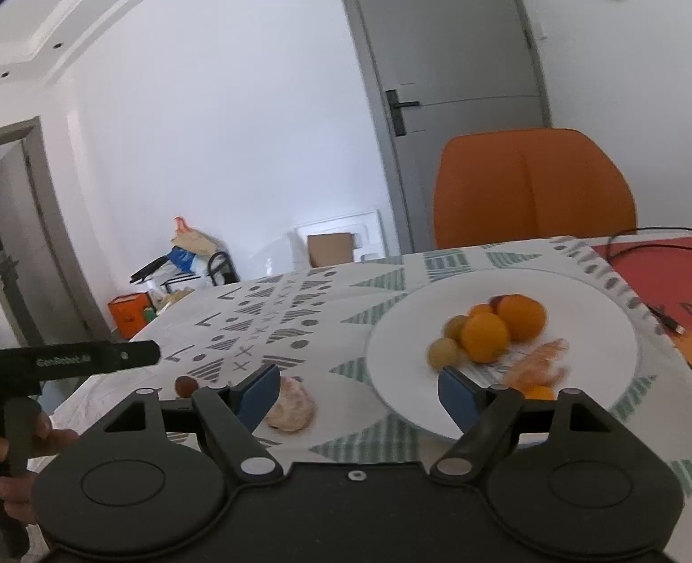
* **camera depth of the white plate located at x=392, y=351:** 0.254m.
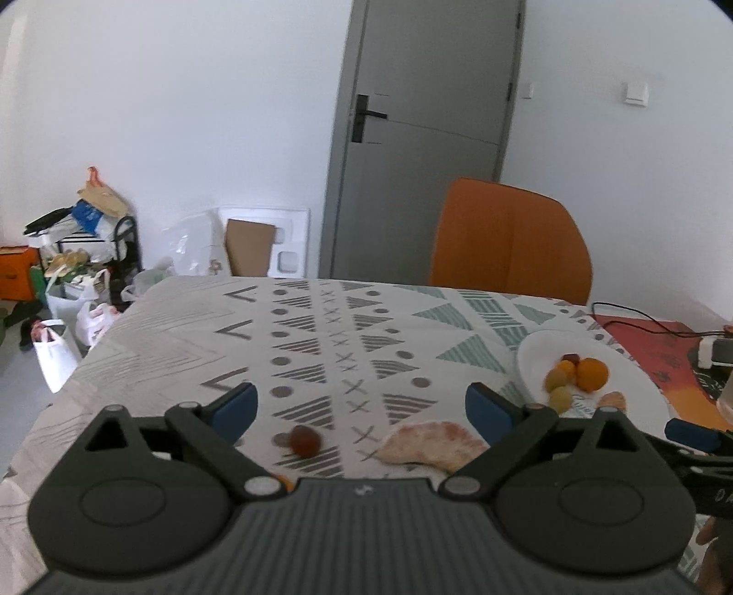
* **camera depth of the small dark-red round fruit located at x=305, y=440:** 0.226m.
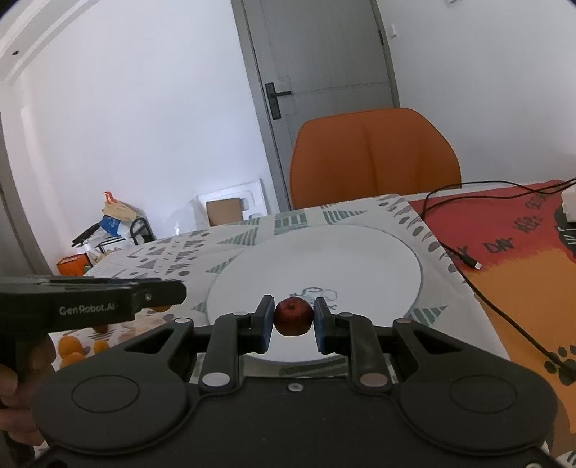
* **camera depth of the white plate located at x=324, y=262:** 0.313m.
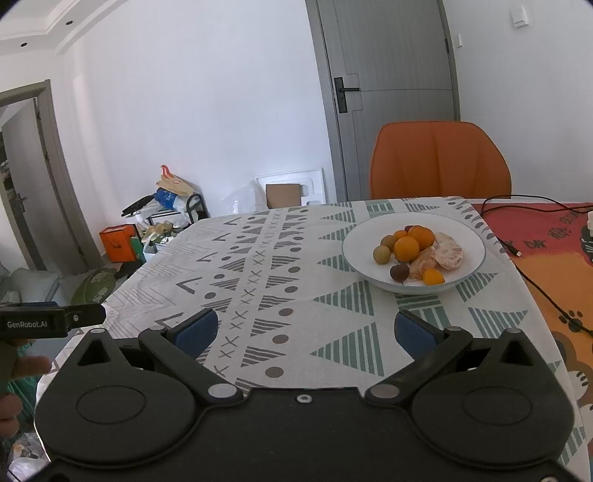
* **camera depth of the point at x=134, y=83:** 1.627m.
